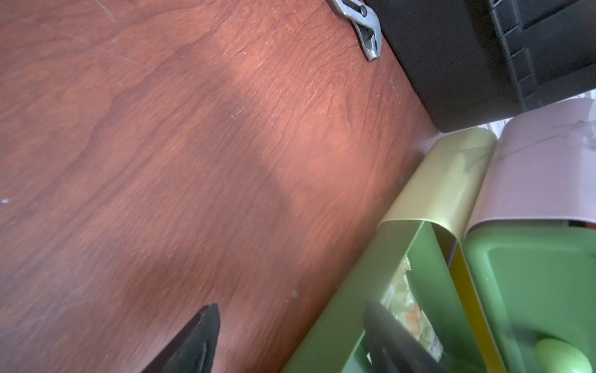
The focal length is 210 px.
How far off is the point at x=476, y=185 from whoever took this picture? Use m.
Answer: Around 0.191 meters.
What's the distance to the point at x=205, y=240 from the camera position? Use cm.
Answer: About 12.4 centimeters from the camera.
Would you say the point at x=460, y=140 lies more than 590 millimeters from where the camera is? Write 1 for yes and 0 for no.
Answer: 0
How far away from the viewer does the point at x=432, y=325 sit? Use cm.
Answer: The point at x=432, y=325 sits about 23.2 centimeters away.
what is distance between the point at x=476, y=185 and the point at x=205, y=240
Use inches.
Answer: Just about 9.2 inches.
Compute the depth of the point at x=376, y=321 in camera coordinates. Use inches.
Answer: 3.2 inches or so.
